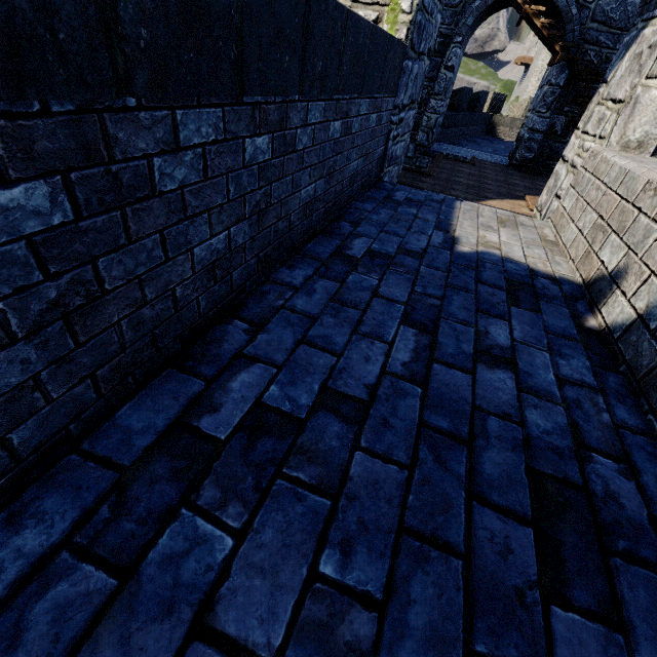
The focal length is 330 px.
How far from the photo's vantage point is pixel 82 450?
1355 millimetres

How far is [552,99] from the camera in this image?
9.76 metres

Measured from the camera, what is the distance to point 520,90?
4056 centimetres

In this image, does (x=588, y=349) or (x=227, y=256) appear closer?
(x=227, y=256)

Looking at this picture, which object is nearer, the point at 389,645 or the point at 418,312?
the point at 389,645

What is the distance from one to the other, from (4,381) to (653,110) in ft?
20.0

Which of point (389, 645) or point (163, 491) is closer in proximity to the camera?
point (389, 645)

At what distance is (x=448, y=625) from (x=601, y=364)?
212 centimetres

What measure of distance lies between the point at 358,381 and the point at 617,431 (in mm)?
1490

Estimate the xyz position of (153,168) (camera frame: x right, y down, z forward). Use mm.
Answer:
(-693, -632, 1301)

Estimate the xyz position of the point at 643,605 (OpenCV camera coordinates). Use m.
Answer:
(1.14, 1.00, 1.19)

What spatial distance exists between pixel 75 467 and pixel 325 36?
2.85 meters

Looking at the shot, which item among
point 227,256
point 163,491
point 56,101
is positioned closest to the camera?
point 56,101

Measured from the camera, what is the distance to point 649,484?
160 cm

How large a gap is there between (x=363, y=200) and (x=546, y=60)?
45.2 m

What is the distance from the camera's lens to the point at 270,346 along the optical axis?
6.41 ft

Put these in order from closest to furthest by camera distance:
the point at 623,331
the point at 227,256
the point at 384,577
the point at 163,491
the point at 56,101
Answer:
the point at 56,101
the point at 384,577
the point at 163,491
the point at 227,256
the point at 623,331

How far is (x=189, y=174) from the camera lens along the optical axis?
58.5 inches

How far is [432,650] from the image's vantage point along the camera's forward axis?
101 centimetres

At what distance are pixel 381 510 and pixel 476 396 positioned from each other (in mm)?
931

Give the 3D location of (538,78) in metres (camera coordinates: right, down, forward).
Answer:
(22.35, -26.61, 34.97)

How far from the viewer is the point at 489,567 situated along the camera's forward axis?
1.22 m

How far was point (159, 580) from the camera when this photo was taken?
1.05m
